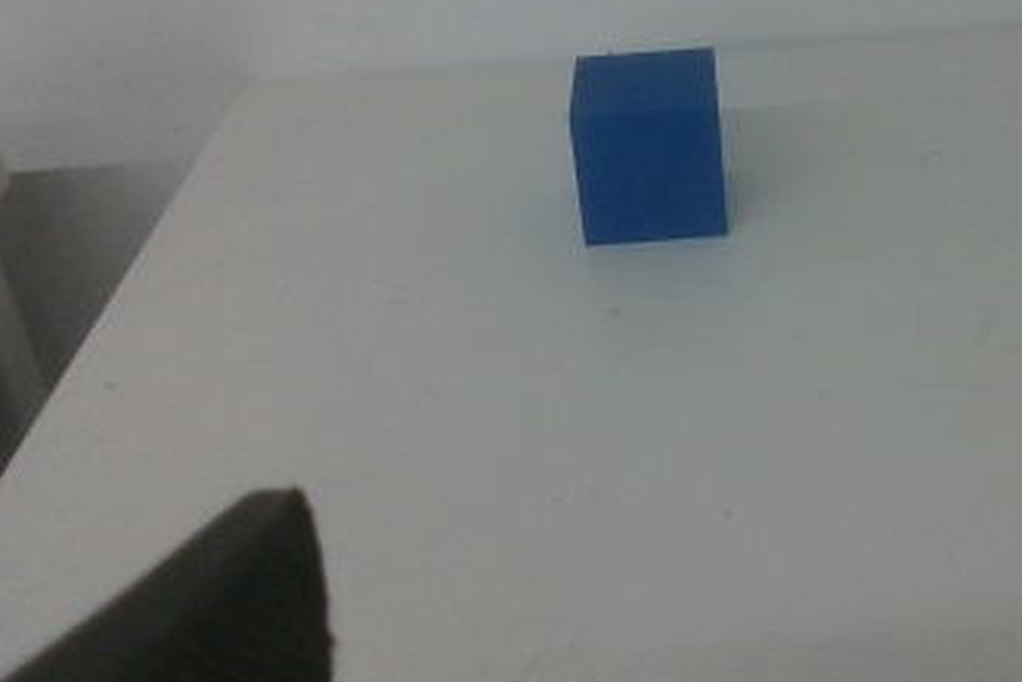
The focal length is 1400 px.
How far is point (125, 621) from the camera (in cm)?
9.4
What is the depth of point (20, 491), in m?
0.394
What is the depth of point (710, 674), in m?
0.320
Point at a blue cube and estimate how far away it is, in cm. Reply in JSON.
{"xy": [645, 94], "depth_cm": 47.8}
